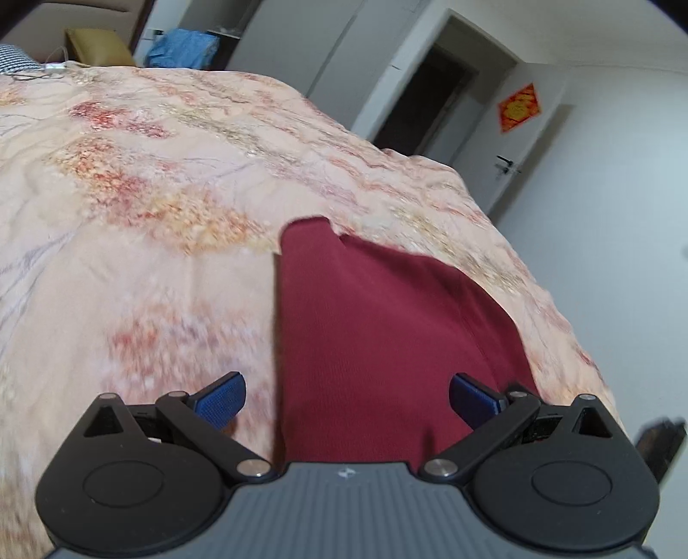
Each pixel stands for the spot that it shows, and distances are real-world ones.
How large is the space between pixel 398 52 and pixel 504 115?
1080 mm

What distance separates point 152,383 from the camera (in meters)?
0.139

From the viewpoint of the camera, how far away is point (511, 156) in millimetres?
2042

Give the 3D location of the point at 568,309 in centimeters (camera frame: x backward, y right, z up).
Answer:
(-161.7, 134.5, -7.2)

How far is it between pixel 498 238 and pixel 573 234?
136.8 cm

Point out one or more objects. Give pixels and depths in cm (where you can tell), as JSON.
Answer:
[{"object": "peach floral bedspread", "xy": [150, 257], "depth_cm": 19.9}, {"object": "red paper square", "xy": [518, 107], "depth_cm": 203.9}, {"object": "dark doorway", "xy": [425, 107], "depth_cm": 376.8}, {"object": "dark red knitted garment", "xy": [379, 336]}]

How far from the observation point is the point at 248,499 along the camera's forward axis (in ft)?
0.170

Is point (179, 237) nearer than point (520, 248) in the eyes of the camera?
Yes

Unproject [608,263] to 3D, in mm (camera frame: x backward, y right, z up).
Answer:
(-1391, 1510, 202)

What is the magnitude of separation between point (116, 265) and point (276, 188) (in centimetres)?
28.0

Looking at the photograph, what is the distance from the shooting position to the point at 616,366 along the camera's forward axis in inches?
45.91

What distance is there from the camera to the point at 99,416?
2.71 inches

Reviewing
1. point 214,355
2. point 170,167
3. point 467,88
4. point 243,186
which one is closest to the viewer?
point 214,355

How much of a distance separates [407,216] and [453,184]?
2.580ft

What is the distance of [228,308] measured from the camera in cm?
20.4

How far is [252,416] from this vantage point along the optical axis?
15.7cm

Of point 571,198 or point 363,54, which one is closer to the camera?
point 571,198

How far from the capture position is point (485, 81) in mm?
3193
